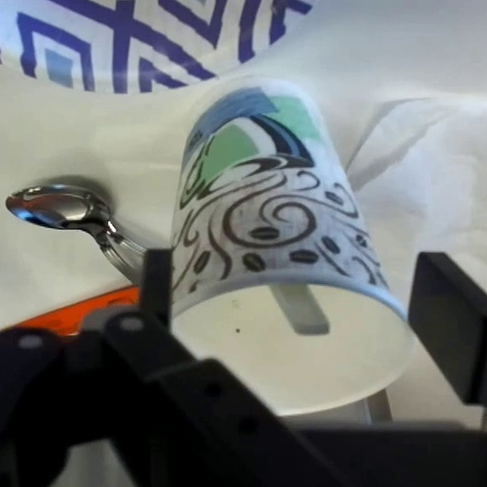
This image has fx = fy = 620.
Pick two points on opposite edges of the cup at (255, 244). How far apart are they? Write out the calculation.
True size ≈ 12.4 cm
Edges: (200, 115), (326, 408)
Apparent size = √((326 − 200)² + (408 − 115)²) = 319 px
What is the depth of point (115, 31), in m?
0.218
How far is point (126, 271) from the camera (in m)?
0.347
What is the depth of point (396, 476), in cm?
8.6
